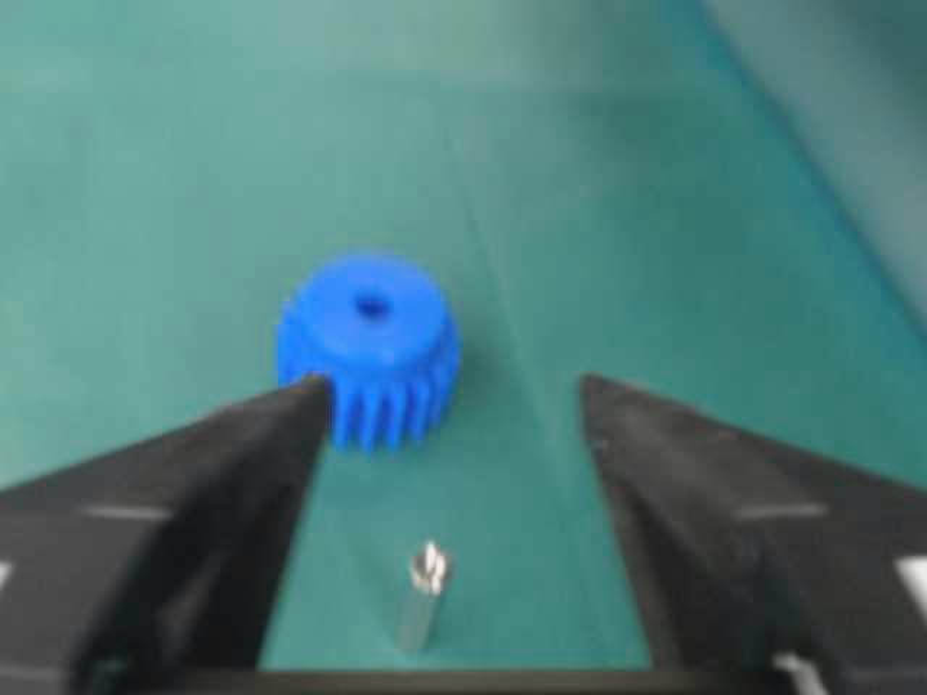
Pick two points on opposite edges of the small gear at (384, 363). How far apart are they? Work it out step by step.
Real size ≈ 6.5 cm
Endpoints: (309, 281), (436, 420)
Size in pixels = sqrt((436 - 309)^2 + (420 - 281)^2) = 188 px
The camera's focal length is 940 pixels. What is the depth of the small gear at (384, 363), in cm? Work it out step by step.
Distance = focal length * real size / size in pixels = 940 * 6.5 / 188 = 32.5 cm
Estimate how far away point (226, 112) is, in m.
0.45
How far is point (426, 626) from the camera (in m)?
0.27
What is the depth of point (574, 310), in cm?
39.2
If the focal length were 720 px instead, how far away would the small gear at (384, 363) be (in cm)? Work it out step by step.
Distance = focal length * real size / size in pixels = 720 * 6.5 / 188 = 24.9 cm
